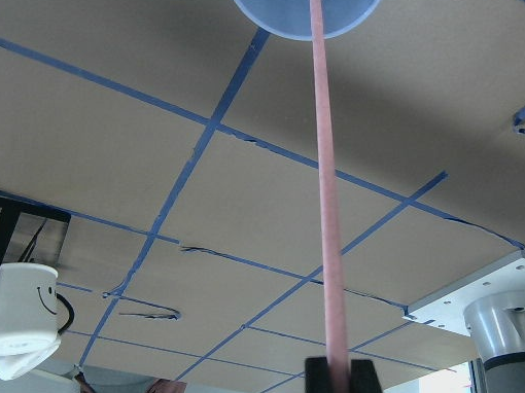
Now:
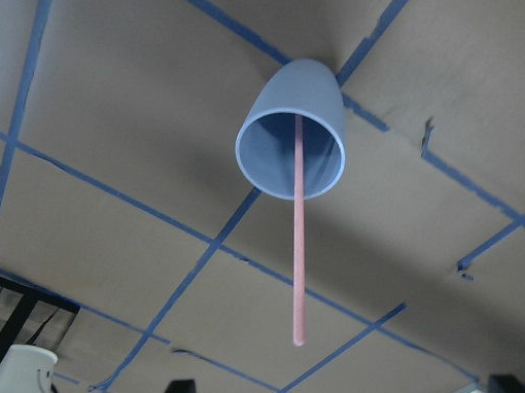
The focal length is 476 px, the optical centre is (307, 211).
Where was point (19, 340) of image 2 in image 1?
[9, 256]
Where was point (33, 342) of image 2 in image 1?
[29, 256]
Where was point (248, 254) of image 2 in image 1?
[254, 133]
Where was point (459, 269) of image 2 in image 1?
[516, 123]
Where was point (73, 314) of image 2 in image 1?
[65, 223]
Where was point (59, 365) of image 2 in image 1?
[64, 277]
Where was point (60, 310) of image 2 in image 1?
[48, 220]
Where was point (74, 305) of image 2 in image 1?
[63, 212]
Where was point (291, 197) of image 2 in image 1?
[308, 36]
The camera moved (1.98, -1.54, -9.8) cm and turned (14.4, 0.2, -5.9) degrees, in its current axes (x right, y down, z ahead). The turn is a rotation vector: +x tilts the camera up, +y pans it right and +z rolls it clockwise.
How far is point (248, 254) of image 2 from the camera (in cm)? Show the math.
Match in image 1: (254, 133)
Lens distortion: small
With the camera's turn undone = (254, 133) rotated by (-14.4, -0.2, 5.9) degrees = (255, 248)
Shift in x = 255 - 248 = 7 px, too small to triangulate
Depth by eye ~ 56.8 cm
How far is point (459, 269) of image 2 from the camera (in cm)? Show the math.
Match in image 1: (516, 123)
Lens distortion: small
With the camera's turn undone = (516, 123) rotated by (-14.4, -0.2, 5.9) degrees = (514, 265)
Shift in x = 514 - 459 = 55 px
Pixels from centre = 514 - 307 = 207 px
Depth = (focal length * move right - pixels from centre * move ahead) / shift = (476 * 1.98 - 207 * (-9.8)) / 55 = (942.48 - (-2028.6)) / 55 = 2971.08 / 55 = 54.0 cm
